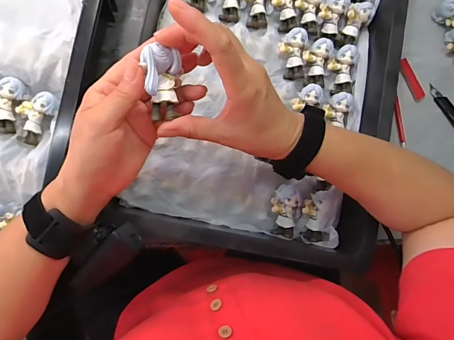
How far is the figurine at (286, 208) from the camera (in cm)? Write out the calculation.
Opposite edges: (289, 184), (279, 237)
Physical span ≈ 6.7 cm
Span in the image = sqrt((289 - 279)^2 + (237 - 184)^2) = 54 px
Focal length ≈ 330 px
Distance = focal length * physical span / span in the image = 330 * 6.7 / 54 = 40.9 cm
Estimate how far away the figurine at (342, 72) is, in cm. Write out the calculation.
Opposite edges: (345, 44), (337, 93)
Physical span ≈ 6.6 cm
Span in the image = sqrt((345 - 337)^2 + (93 - 44)^2) = 50 px
Distance = focal length * physical span / span in the image = 330 * 6.6 / 50 = 43.6 cm
